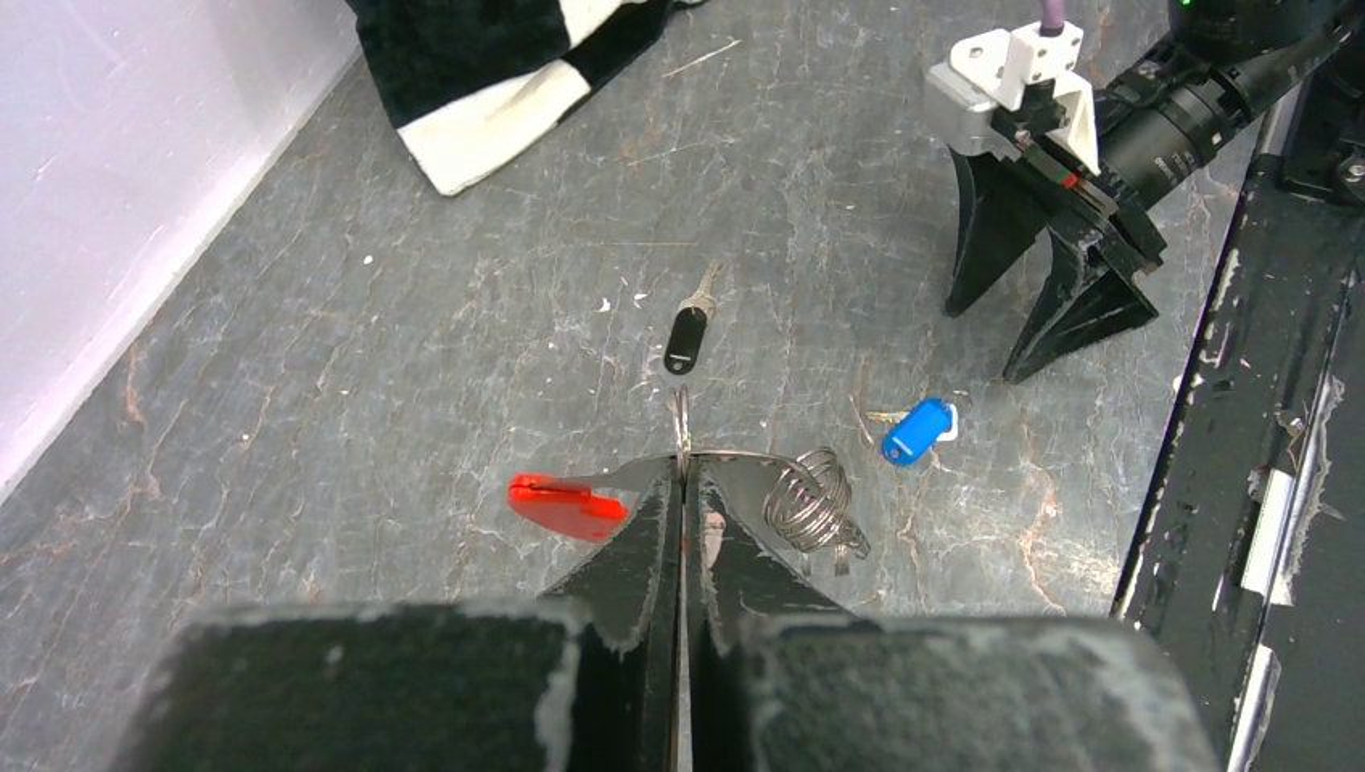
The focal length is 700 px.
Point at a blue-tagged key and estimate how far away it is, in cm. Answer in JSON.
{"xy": [926, 427], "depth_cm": 40.6}
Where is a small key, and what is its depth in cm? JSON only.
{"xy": [699, 306], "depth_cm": 47.2}
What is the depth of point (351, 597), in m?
0.438
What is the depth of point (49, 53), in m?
0.470
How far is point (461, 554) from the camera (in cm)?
43.6
